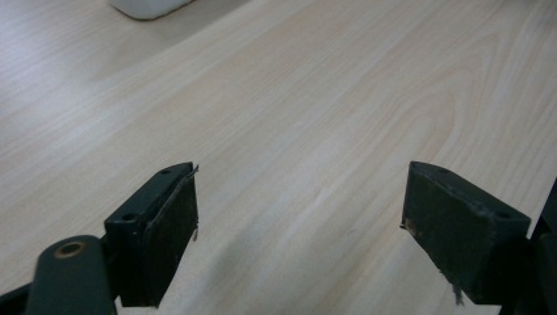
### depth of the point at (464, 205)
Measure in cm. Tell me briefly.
The point at (464, 205) appears at a camera distance of 7.0 cm.

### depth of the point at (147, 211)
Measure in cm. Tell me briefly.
The point at (147, 211) appears at a camera distance of 6.8 cm.

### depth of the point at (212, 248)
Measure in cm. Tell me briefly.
The point at (212, 248) appears at a camera distance of 12.6 cm.

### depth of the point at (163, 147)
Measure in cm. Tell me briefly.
The point at (163, 147) appears at a camera distance of 15.6 cm.

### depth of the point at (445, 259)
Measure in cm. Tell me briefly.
The point at (445, 259) appears at a camera distance of 7.7 cm.

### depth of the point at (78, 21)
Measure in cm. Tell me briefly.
The point at (78, 21) appears at a camera distance of 22.7 cm.

